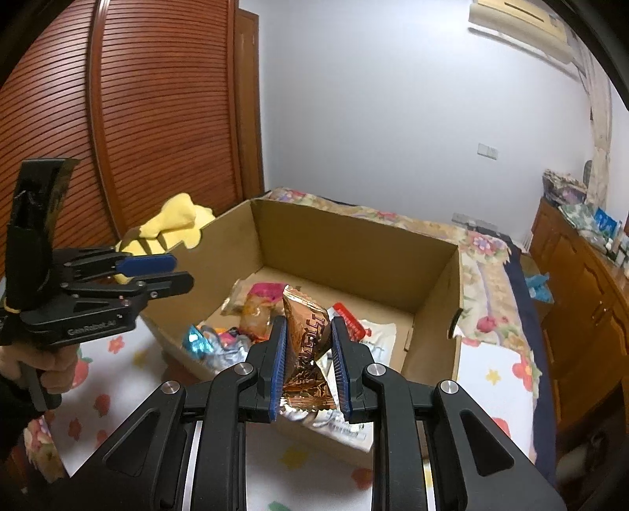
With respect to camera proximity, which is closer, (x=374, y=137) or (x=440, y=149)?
(x=440, y=149)

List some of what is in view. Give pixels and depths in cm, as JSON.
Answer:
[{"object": "open cardboard box", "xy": [354, 252], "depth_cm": 31.7}, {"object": "copper-coloured foil snack packet", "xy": [308, 342], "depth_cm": 10.5}]

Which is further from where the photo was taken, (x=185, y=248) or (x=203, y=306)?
(x=203, y=306)

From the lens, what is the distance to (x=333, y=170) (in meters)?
1.979

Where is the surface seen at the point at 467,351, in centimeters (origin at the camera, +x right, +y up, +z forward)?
(21.3, -12.2, 25.6)

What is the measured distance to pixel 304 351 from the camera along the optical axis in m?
0.103

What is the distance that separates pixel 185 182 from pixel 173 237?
39.4 centimetres

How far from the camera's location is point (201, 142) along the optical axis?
35.65 inches

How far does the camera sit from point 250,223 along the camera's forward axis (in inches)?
14.38

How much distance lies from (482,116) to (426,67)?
536mm

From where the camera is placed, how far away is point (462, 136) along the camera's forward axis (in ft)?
4.383

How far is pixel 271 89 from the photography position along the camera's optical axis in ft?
5.774

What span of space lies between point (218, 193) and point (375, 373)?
3.914ft

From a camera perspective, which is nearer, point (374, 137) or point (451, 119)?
point (451, 119)

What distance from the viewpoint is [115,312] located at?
0.337 feet

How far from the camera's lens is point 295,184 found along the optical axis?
223.1 centimetres

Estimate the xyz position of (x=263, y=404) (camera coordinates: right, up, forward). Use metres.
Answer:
(-0.014, -0.045, 0.065)

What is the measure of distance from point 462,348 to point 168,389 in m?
0.332
